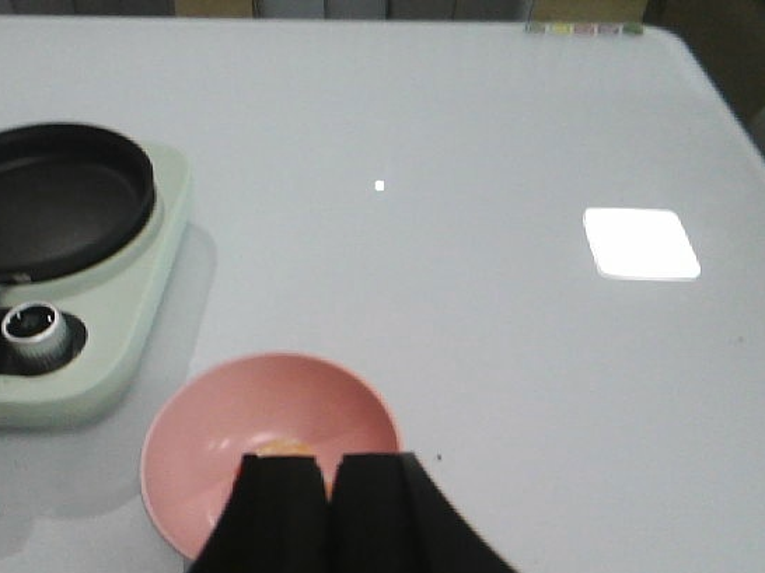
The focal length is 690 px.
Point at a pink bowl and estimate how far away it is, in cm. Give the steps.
Pixel: (254, 399)
Endpoints: (143, 494), (361, 381)
Size in the image = √((361 − 143)² + (494 − 381)²) = 246 px
Physical size ≈ 13.1 cm
Distance from the camera = focal length × physical size ÷ size in the image = 690 × 13.1 ÷ 246 = 36.7 cm
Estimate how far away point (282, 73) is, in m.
0.75
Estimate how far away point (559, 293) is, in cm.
51.5
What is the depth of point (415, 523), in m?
0.09
